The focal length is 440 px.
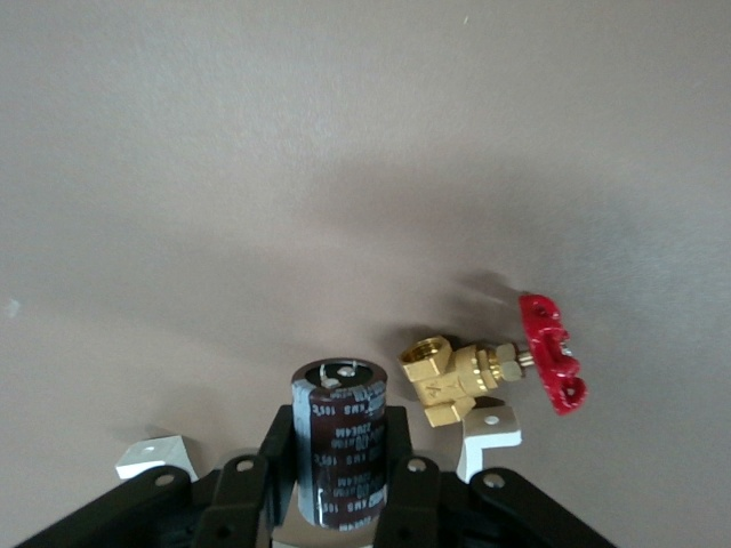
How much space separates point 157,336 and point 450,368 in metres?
0.15

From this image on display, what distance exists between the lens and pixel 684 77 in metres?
0.18

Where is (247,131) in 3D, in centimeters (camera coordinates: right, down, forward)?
(-5.5, -6.7, 20.0)

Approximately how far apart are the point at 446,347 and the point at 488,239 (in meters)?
0.05

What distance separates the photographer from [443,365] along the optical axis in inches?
7.75

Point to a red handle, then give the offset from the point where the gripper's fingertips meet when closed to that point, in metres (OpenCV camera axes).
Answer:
(552, 354), offset (0.082, -0.033, 0.007)

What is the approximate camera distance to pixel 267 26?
19.0 centimetres

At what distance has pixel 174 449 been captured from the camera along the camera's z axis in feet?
0.75

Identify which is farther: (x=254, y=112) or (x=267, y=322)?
(x=267, y=322)

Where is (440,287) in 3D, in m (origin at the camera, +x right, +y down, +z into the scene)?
(0.034, 0.004, 0.210)

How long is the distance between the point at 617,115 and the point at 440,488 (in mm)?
169

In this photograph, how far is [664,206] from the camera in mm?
195

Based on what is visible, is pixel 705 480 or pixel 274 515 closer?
pixel 274 515

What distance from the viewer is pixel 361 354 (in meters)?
0.22

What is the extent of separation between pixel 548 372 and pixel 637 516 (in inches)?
5.16

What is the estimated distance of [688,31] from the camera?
0.18 metres

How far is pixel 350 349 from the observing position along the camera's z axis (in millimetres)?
221

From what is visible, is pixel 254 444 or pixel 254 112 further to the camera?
pixel 254 444

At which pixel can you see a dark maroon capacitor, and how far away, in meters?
(339, 441), 0.129 meters
